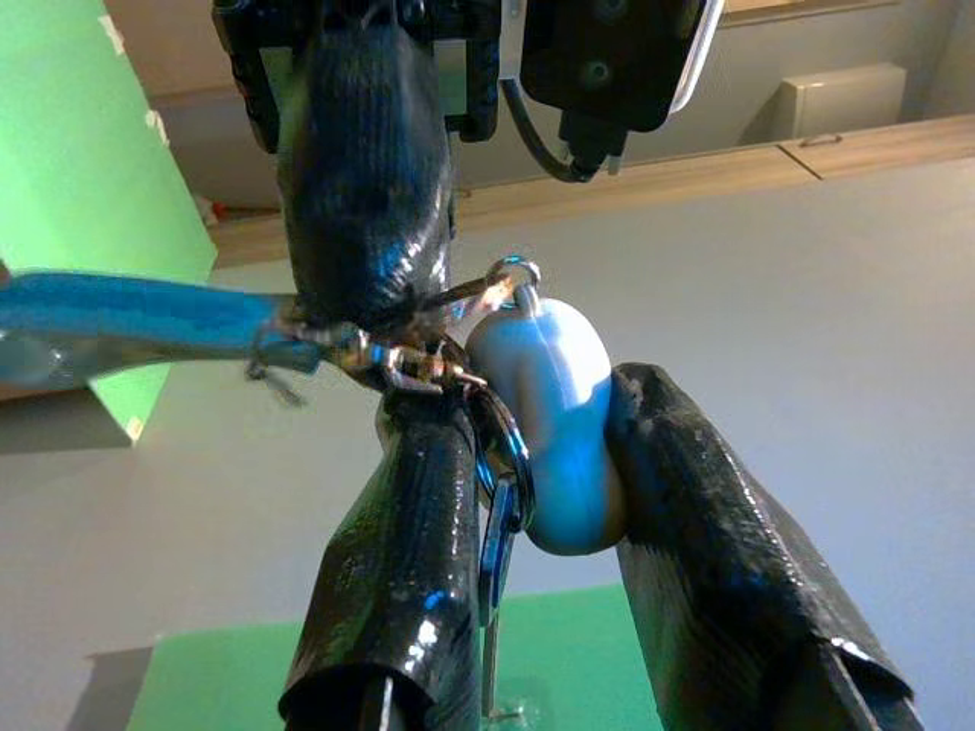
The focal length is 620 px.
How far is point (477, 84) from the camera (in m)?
0.136
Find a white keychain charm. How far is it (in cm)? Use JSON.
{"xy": [540, 354], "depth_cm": 8.7}
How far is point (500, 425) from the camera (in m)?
0.081
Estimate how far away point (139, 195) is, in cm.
84.0
